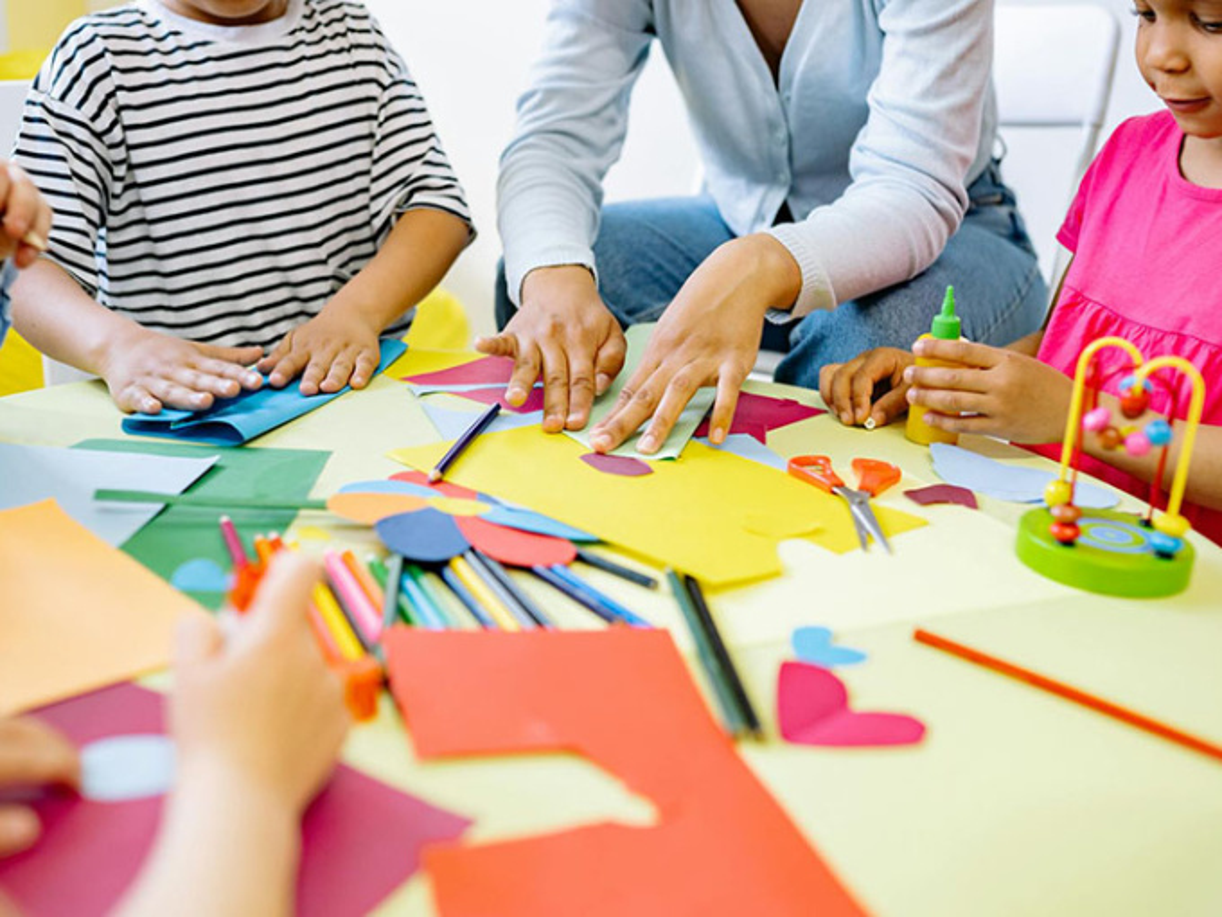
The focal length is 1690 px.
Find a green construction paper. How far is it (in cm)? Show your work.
Position in the image: (218, 480)
Opposite edges: (123, 543), (329, 457)
Span in the image = √((329 − 123)² + (543 − 457)²) = 223 px
Actual span ≈ 13.4 cm
Depth = focal length × actual span / span in the image = 1690 × 13.4 / 223 = 101.6 cm
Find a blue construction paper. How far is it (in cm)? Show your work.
Position in the image: (241, 410)
Opposite edges: (126, 432), (403, 353)
Span in the image = √((403 − 126)² + (432 − 353)²) = 288 px
Actual span ≈ 19.9 cm
Depth = focal length × actual span / span in the image = 1690 × 19.9 / 288 = 116.8 cm
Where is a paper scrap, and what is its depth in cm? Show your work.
Position in the image: (1009, 479)
Opposite edges: (933, 461), (1118, 502)
Span in the image = √((1118 − 933)² + (502 − 461)²) = 189 px
Actual span ≈ 12.6 cm
Depth = focal length × actual span / span in the image = 1690 × 12.6 / 189 = 112.7 cm
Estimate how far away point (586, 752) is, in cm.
80.6
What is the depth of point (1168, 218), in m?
1.345
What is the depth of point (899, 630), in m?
0.920
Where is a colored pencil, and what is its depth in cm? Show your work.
Position in the image: (203, 500)
Opposite edges: (94, 495), (326, 506)
Span in the image = √((326 − 94)² + (506 − 495)²) = 232 px
Actual span ≈ 14.1 cm
Depth = focal length × actual span / span in the image = 1690 × 14.1 / 232 = 102.7 cm
